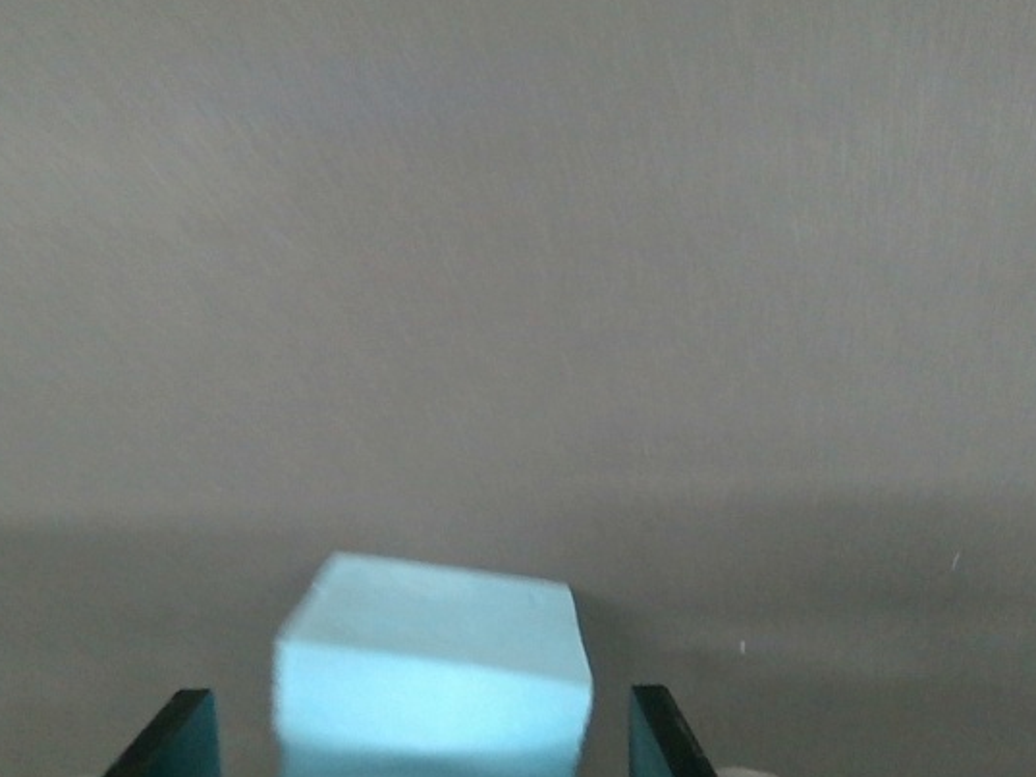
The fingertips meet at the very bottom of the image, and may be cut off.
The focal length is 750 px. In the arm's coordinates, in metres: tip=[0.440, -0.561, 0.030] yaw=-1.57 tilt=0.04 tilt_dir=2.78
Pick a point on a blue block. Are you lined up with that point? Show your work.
Blue block: at (431, 727)
Going straight down, the gripper lands at: (425, 740)
Offset right in the image ≈ 0.003 m
Offset up in the image ≈ 0.012 m
Image right, in the arm's axes = (cos(yaw), sin(yaw)) = (cos(-1.57), sin(-1.57)) = (0.001, -1.000)
Image up, in the arm's axes = (-sin(yaw), cos(yaw)) = (1.000, 0.001)
Move = offset right · image right + offset up · image up = 0.003 · (0.001, -1.000) + 0.012 · (1.000, 0.001) = (0.012, -0.003) m
Goal = tip + move = (0.440, -0.561) + (0.012, -0.003) = (0.452, -0.564) m
Distance to move = √(0.012² + (-0.003)²) = 0.012 m
Lined up (within 0.02 m)? 0.012 < 0.02, so yes
